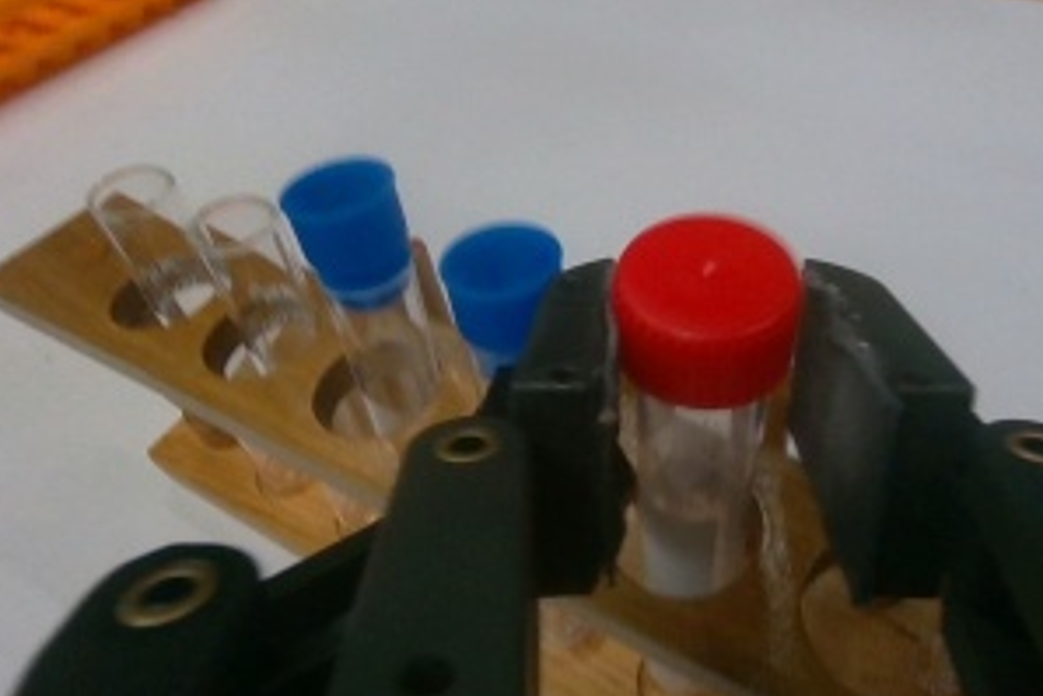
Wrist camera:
> Tell me the width of the blue cap seen at <341, 208> in the real world.
1.5 cm
> Range to the blue cap seen at <341, 208>?
A. 16.1 cm B. 11.1 cm
B
